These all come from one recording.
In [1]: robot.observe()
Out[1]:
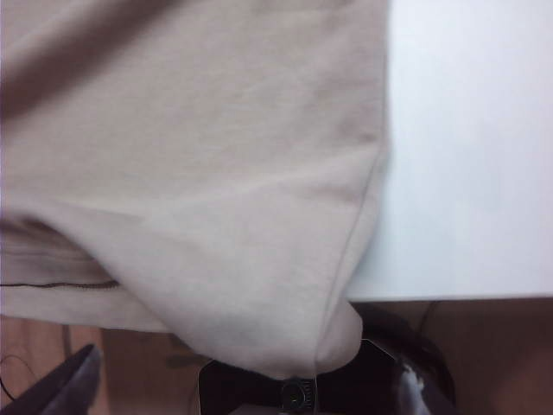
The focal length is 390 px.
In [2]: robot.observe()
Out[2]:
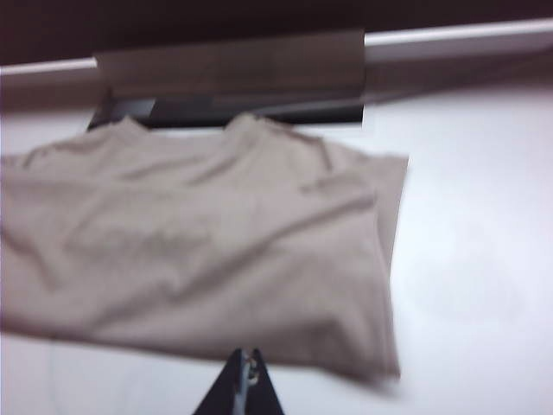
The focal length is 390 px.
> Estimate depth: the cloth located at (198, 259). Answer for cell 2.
35.4 centimeters
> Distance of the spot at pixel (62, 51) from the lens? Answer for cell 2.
57.4 centimeters
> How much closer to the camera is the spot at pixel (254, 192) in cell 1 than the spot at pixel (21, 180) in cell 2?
27.7 centimeters
